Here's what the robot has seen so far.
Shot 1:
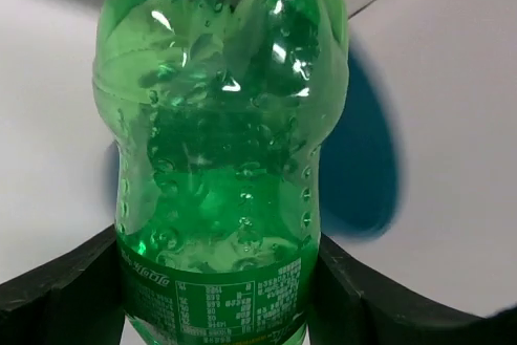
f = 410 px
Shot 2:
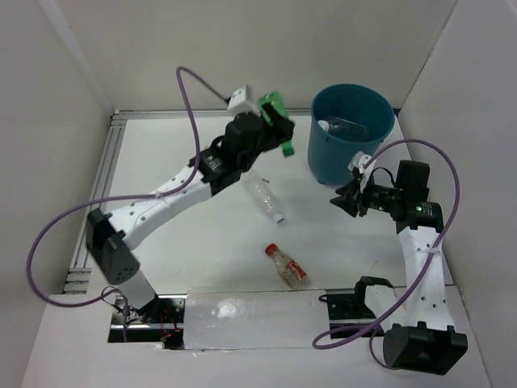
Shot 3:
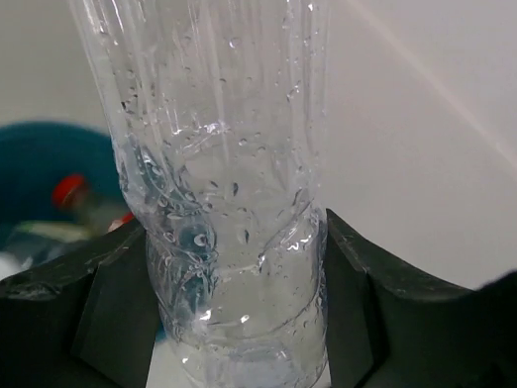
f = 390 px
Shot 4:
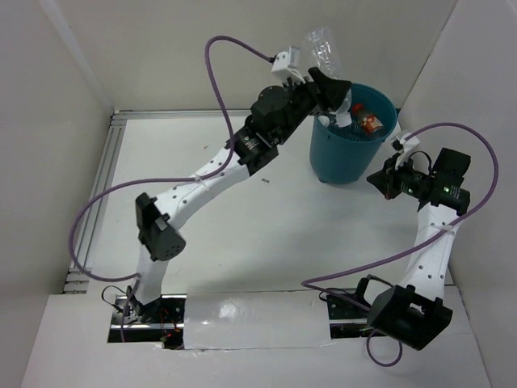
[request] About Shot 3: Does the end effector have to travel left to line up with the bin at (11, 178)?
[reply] Yes.
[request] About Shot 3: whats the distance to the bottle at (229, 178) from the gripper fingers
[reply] 3.0 cm.
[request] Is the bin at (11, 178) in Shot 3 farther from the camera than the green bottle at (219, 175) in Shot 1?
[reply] Yes.
